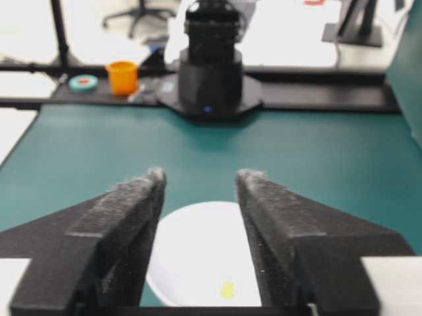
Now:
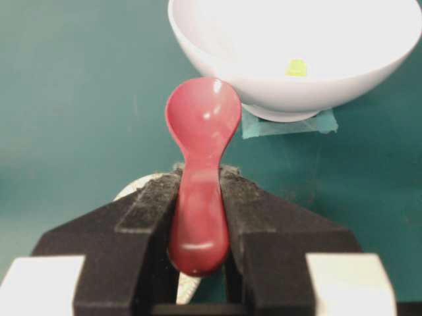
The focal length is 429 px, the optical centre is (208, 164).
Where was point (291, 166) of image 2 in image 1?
out of view
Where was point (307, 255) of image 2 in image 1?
on the gripper
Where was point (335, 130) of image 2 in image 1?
out of view
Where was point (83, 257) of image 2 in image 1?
on the gripper
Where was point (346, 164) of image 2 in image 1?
out of view
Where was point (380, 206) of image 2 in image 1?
out of view
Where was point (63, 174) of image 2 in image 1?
out of view
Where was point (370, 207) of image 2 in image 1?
out of view
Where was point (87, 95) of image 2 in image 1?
hidden
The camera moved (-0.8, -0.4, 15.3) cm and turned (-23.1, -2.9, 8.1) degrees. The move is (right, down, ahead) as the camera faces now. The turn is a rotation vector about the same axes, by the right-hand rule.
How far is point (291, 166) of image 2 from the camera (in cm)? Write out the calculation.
In image 1: out of view, so can't triangulate
Depth ≈ 28.3 cm
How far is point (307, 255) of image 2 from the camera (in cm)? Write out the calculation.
In image 1: it moves with the camera, so can't triangulate
Depth ≈ 8.4 cm
